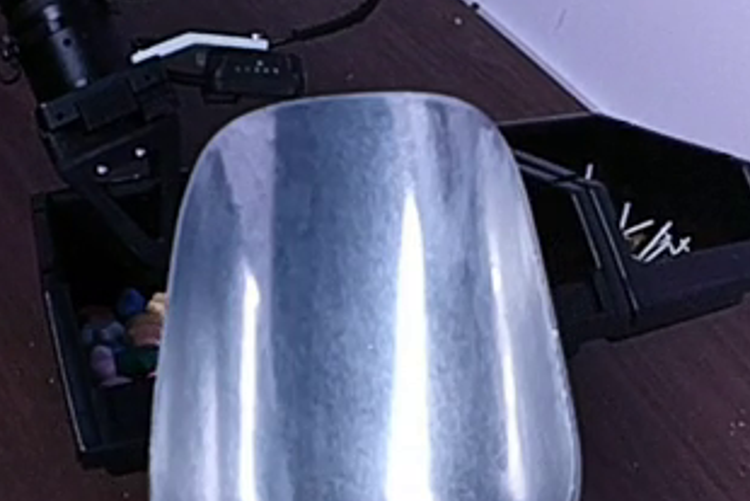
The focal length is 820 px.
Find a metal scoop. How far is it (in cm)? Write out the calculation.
Position in the image: (368, 446)
Edges: (151, 471), (579, 471)
Apparent span = 579 - 151 = 428 px
Actual span ≈ 5.5 cm
Depth = focal length · actual span / apparent span = 820 · 5.5 / 428 = 10.5 cm
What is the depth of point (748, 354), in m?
0.562
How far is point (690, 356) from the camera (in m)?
0.549
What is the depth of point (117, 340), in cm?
38.8
